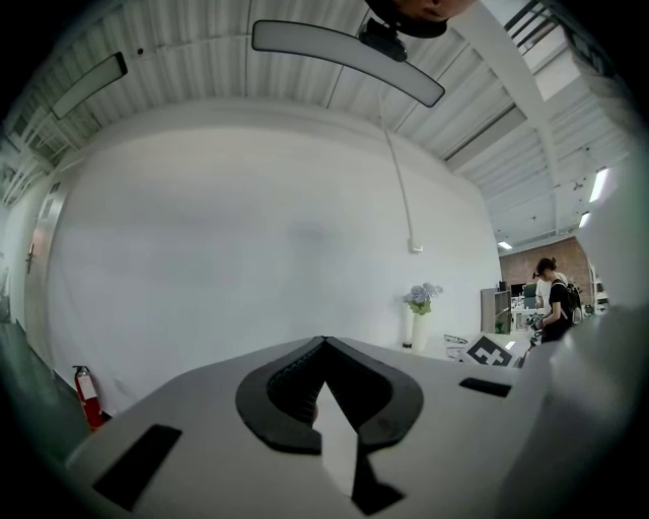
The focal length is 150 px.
Operator: Would you say the spot at column 246, row 171 is behind the spot at column 205, row 290, depth-wise, from the camera's view?
Robot: yes
Operator: distance camera the spot at column 210, row 179
Reply in plain English.
Robot: The spot at column 210, row 179 lies at roughly 63.6 centimeters from the camera.
Operator: How far from the spot at column 243, row 294 is the spot at column 296, row 306? Reply in plain English.
Robot: As the crow flies, the spot at column 296, row 306 to the spot at column 243, row 294 is 23.0 centimeters.
Operator: Measure the straight-line distance from the spot at column 205, row 290 to the spot at column 243, row 345. Reply in plain English.
Robot: Between the spot at column 205, row 290 and the spot at column 243, row 345, the distance is 28.2 centimeters.
Operator: Depth comparison between the spot at column 243, row 294 and the spot at column 279, row 124: which is farther? Reply in plain English.
Robot: Of the spot at column 243, row 294 and the spot at column 279, row 124, the one sitting further away is the spot at column 279, row 124.
Operator: distance camera the spot at column 296, row 306
Reply in plain English.
Robot: Seen from the camera, the spot at column 296, row 306 lies at a depth of 64.4 centimeters.
Operator: How far away does the spot at column 243, row 345 sit from the point where this was shot? Reply in plain English.
Robot: Seen from the camera, the spot at column 243, row 345 lies at a depth of 55.0 centimeters.
